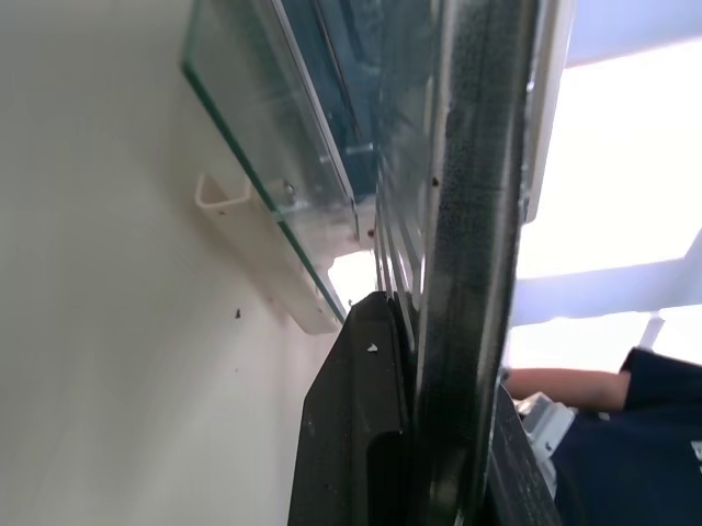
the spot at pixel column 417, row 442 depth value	6.0 centimetres
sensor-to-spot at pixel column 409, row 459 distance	6.1 centimetres
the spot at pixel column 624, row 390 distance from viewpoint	82.8 centimetres
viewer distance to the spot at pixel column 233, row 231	21.7 centimetres
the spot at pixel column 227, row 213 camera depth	20.8 centimetres
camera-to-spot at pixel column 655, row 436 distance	76.6 centimetres
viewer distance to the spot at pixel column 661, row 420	78.9 centimetres
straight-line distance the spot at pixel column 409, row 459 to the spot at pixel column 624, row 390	95.3 centimetres
